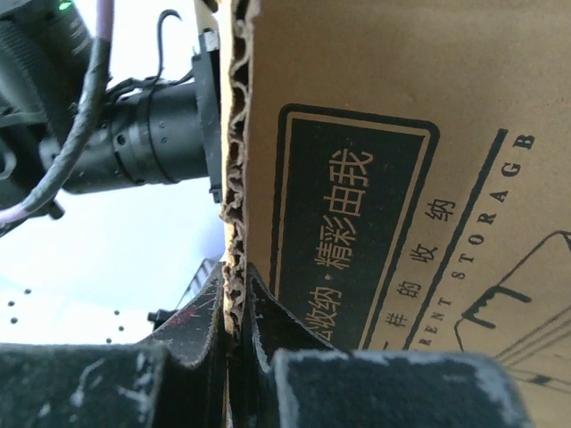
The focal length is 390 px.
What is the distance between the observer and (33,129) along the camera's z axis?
0.21m

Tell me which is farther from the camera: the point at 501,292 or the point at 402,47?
the point at 501,292

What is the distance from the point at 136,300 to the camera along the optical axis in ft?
2.54

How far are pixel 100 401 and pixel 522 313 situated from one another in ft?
0.66

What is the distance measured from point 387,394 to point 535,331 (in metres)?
0.20

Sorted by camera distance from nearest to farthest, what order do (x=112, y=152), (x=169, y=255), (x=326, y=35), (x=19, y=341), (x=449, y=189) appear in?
(x=326, y=35) → (x=449, y=189) → (x=112, y=152) → (x=19, y=341) → (x=169, y=255)

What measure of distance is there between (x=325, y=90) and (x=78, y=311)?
0.41 m

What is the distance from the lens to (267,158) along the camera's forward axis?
15.5 centimetres

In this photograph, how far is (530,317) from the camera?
18.8 centimetres

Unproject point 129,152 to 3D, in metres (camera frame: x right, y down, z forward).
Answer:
(-0.088, -0.035, 0.210)

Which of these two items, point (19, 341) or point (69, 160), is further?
point (19, 341)

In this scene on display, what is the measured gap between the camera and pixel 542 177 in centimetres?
15.3

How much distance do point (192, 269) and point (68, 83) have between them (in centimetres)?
65.3

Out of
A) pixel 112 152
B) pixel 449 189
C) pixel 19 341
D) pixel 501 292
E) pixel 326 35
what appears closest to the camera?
pixel 326 35

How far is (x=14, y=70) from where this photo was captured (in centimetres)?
17.2

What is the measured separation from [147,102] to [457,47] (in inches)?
5.97

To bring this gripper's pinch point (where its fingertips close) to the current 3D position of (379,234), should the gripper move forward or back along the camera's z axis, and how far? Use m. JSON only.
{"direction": "forward", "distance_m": 0.027}

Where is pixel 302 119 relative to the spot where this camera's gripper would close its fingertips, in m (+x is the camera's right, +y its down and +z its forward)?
(0.024, -0.058, 0.001)

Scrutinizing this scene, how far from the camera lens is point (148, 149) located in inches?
8.19

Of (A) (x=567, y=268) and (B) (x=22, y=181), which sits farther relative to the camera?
(B) (x=22, y=181)

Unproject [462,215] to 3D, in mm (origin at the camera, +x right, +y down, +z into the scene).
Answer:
(73, 1, 166)

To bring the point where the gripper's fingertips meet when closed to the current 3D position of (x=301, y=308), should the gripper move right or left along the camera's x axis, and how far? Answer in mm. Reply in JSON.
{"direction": "right", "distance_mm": 26}

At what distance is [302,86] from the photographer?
142mm

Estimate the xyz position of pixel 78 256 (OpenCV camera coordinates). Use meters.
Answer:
(-0.396, 0.081, 0.700)

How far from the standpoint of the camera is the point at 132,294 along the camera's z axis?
76.9cm

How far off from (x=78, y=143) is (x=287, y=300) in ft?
0.45

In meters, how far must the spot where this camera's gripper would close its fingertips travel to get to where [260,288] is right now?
0.04
